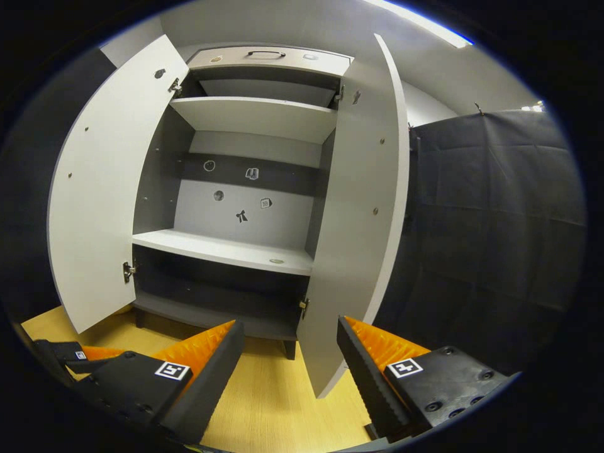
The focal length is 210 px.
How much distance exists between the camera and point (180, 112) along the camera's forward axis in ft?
1.48

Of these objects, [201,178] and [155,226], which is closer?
[155,226]

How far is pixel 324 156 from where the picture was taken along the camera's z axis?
598mm

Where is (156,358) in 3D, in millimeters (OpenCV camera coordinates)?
(-77, 82, 64)

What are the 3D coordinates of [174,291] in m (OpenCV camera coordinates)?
(-0.435, 0.254, 0.558)

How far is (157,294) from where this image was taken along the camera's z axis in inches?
19.59

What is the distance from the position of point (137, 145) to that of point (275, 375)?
2.596ft

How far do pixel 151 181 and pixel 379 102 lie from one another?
57.7 cm

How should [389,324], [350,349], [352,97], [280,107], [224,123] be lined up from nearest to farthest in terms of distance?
[350,349], [352,97], [280,107], [224,123], [389,324]

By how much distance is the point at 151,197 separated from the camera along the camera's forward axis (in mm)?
457

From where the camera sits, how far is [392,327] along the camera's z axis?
95.5 centimetres

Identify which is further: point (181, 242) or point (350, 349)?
point (181, 242)

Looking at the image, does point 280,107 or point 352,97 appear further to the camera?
point 280,107

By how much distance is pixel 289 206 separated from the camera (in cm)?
67.9

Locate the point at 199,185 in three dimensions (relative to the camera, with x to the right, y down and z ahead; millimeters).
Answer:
(-359, -168, 629)

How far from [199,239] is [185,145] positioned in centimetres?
38.5

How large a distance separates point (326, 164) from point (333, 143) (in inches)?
3.08

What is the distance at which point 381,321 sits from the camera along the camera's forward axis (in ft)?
3.42

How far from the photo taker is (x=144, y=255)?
46.0 centimetres

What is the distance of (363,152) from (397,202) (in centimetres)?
12.8

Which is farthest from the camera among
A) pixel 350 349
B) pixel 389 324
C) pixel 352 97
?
pixel 389 324

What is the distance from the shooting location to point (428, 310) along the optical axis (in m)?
0.79

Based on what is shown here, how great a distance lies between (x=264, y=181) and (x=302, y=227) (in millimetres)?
222
